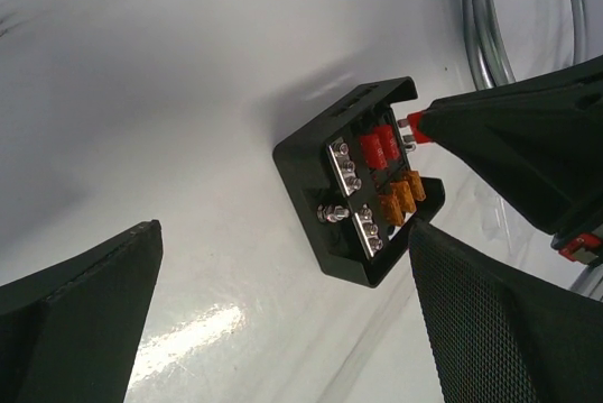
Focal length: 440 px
Which direction, left or right, aligns the end effector with the small red fuse at (372,149)? right
How far forward, along the gripper's axis, is the grey flexible hose at (490,65) from the tips of the jaws? In inches, please. around 7.9 inches
From the fingertips, how far forward (along the gripper axis) is the small red fuse at (372,149)? In inches, please. around 2.8 inches
What direction, left or right, puts the gripper in line with the grey flexible hose at (490,65)? right
